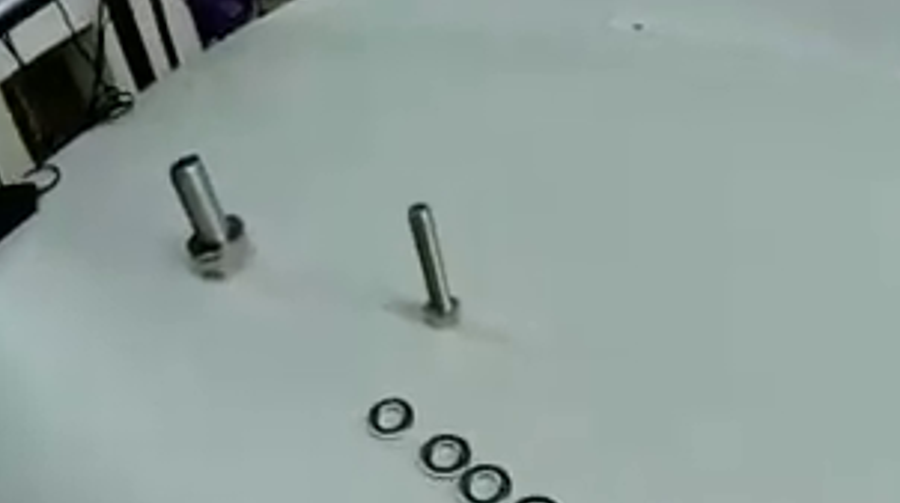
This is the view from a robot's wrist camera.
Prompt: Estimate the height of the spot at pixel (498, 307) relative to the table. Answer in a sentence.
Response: Its height is 0 millimeters.

